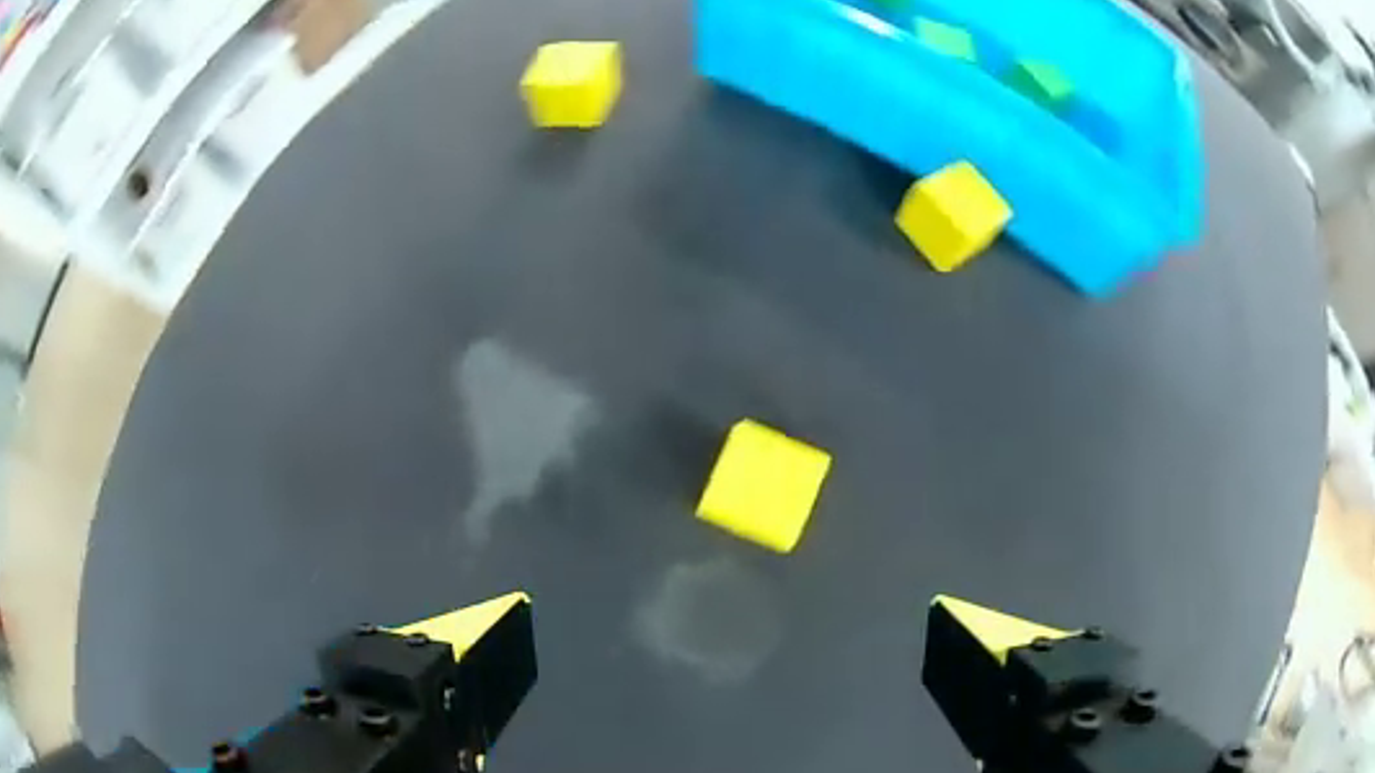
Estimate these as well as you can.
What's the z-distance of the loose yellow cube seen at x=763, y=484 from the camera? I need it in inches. That's 6.3 inches.
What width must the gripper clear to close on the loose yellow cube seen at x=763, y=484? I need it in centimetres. Probably around 3.3 centimetres.
